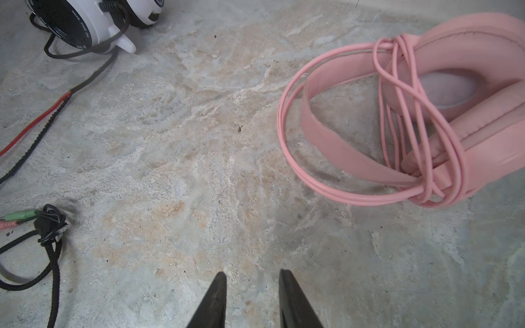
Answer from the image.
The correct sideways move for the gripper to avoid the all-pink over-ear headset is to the left.
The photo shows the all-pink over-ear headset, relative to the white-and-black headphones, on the right.
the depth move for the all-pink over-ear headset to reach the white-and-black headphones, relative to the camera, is farther
